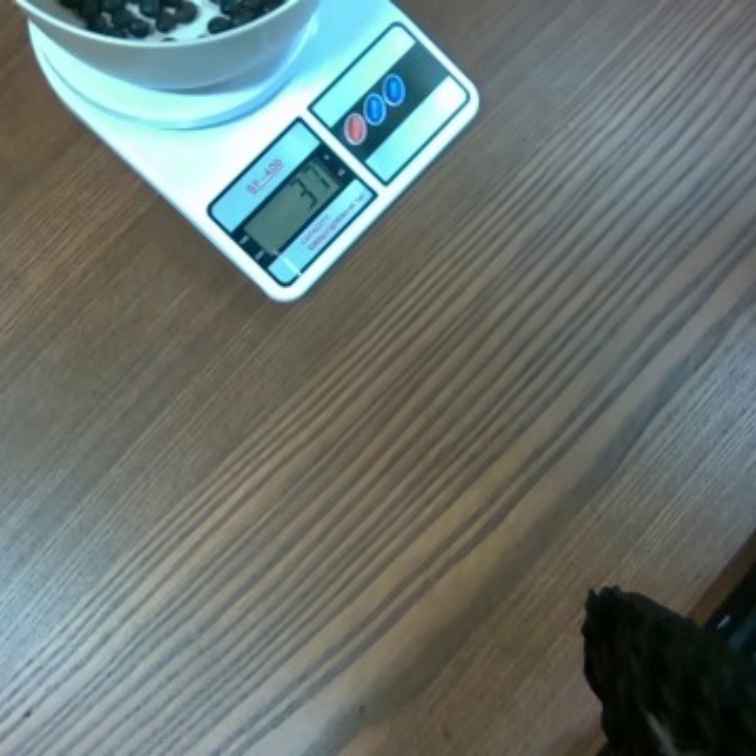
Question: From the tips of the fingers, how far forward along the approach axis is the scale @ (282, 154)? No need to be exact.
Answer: roughly 27 centimetres

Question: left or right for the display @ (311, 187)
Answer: right

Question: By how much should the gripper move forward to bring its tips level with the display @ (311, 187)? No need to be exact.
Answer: roughly 27 centimetres

